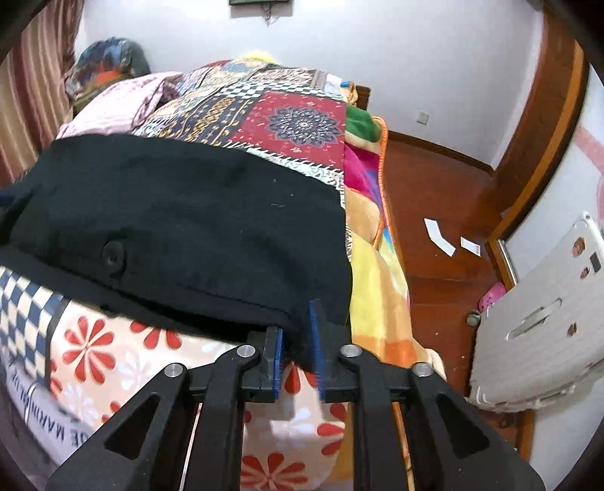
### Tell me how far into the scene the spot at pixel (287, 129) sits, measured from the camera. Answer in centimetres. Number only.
32.9

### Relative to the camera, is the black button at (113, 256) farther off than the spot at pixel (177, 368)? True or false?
true

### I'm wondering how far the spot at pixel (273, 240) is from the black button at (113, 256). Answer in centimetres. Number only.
9.8

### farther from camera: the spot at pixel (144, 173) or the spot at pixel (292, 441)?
spot at pixel (144, 173)

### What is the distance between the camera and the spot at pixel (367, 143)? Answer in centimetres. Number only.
37.7

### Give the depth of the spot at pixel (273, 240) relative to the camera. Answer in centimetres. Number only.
13.8

